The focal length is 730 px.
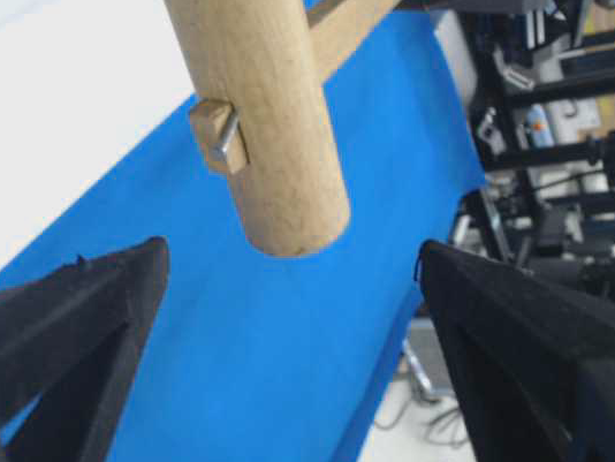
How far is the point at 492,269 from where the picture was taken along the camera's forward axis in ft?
0.452

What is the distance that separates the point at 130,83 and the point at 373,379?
0.320 metres

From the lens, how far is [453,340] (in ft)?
0.474

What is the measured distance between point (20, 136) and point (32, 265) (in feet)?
0.192

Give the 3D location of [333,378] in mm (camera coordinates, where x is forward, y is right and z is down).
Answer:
(548, 19, 110)

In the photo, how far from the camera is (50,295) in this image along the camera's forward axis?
0.118 m

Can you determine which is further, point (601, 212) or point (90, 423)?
point (601, 212)

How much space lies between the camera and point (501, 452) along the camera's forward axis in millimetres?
125

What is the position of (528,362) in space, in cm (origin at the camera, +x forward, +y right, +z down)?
(10.6, 3.2, 1.9)

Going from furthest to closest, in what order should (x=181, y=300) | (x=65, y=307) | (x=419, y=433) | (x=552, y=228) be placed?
(x=419, y=433)
(x=552, y=228)
(x=181, y=300)
(x=65, y=307)

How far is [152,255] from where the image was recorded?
5.98 inches

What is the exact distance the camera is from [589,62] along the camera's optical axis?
2388mm

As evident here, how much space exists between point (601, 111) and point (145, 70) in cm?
284.9

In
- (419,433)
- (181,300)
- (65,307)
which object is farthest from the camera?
(419,433)

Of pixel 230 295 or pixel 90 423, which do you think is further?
pixel 230 295

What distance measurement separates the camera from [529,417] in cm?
12.9

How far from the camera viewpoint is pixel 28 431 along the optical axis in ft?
0.417

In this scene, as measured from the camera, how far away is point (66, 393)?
133mm

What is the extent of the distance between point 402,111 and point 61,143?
40.7 cm

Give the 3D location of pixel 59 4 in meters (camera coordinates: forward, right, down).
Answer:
(0.328, -0.112, -0.103)

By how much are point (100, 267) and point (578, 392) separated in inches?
3.40

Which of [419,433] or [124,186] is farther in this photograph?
[419,433]

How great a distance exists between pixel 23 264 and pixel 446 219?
509mm
